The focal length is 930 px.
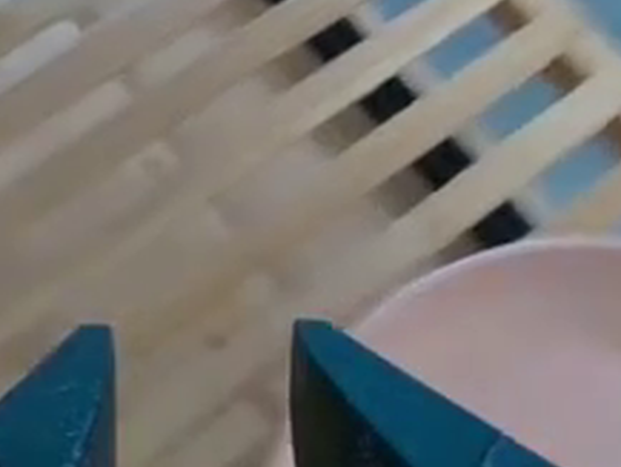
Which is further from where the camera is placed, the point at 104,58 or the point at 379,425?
the point at 104,58

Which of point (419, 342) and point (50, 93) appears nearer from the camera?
point (419, 342)

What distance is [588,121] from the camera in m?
0.32

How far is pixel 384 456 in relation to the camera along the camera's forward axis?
7.9cm

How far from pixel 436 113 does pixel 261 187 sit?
63 millimetres

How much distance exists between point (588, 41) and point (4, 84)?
7.68 inches

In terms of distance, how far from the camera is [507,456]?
0.08 meters

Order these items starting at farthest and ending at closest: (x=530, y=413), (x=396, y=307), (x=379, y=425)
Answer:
1. (x=530, y=413)
2. (x=396, y=307)
3. (x=379, y=425)

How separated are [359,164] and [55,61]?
103 millimetres

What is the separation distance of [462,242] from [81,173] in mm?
119

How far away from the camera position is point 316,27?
12.35 inches

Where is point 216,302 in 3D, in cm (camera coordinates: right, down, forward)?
(-2.9, 2.0, 27.9)

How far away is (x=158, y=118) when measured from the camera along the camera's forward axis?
0.29 m

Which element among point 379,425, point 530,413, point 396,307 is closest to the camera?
point 379,425

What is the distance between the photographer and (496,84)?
0.32 metres

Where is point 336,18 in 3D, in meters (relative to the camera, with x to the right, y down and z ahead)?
(0.007, -0.072, 0.317)

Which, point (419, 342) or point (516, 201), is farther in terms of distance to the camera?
point (516, 201)

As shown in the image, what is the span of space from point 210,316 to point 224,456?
0.04m

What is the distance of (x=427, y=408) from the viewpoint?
86mm

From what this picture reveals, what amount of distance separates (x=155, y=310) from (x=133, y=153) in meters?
0.05

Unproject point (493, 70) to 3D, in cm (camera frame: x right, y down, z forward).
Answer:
(5.8, -5.4, 32.3)

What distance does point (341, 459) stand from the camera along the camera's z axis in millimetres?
88

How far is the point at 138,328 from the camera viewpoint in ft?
0.89
